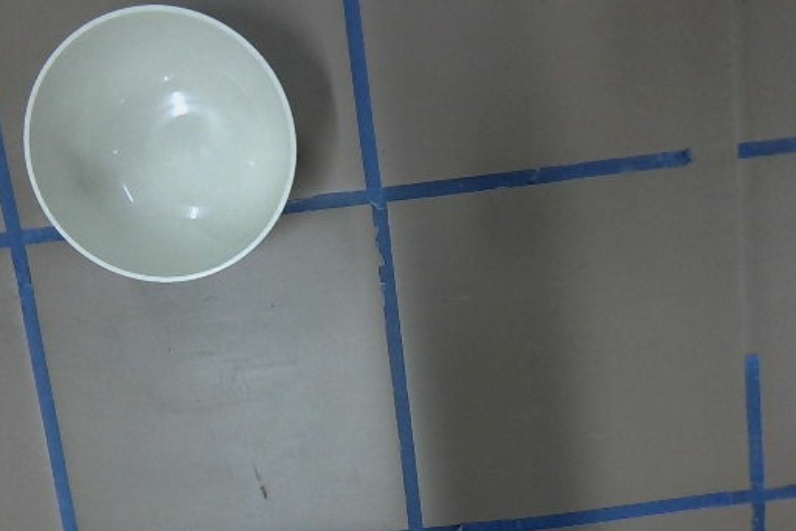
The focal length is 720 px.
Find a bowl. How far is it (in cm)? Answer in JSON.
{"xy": [159, 131], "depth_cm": 46.4}
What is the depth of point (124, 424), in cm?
49.3
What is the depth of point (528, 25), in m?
0.455
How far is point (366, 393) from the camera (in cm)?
49.1
